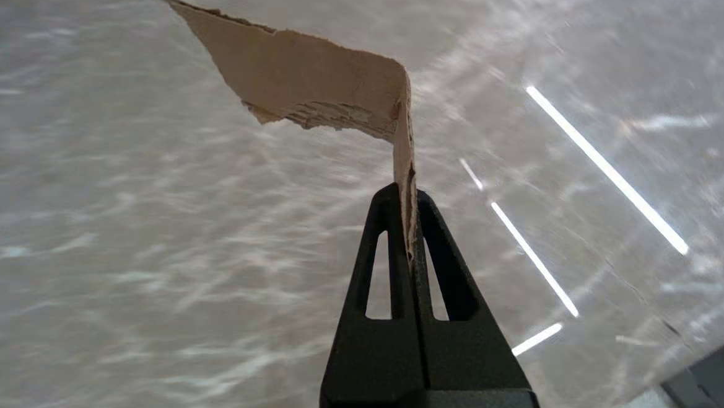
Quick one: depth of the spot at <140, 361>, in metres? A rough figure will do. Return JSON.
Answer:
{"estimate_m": 0.22}
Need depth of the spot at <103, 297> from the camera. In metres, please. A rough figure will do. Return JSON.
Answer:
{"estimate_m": 0.24}
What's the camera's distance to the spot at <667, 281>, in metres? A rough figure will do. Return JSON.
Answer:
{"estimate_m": 0.20}
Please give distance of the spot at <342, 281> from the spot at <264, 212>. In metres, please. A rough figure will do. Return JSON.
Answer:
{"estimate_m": 0.07}
